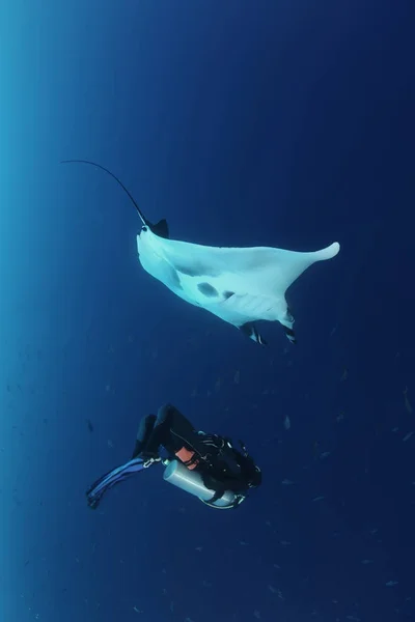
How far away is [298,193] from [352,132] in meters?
0.73

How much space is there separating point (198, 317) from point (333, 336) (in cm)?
195

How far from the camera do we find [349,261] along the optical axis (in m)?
4.25

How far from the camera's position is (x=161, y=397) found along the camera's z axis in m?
6.34

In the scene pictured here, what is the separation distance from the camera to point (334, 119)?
13.9 feet

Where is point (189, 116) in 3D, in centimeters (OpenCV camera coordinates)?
(-22, -240, 561)

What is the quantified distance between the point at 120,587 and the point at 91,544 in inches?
37.3

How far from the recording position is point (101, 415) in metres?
7.58

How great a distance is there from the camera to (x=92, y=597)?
7.75 m

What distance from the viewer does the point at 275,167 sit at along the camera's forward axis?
477 cm

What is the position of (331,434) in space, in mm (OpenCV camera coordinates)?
(1191, 1191, 4375)

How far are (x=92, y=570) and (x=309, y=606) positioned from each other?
175 inches

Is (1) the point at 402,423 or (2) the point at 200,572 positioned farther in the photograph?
(2) the point at 200,572

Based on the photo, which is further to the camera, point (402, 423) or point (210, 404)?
point (210, 404)

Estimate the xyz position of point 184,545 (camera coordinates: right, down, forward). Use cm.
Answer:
(-31, 307, 595)

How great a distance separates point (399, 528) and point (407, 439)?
83 cm

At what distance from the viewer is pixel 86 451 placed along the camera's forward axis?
791cm

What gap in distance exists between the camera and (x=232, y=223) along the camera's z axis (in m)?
5.20

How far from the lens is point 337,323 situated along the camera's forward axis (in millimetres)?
4312

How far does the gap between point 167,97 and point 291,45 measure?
1.94 meters
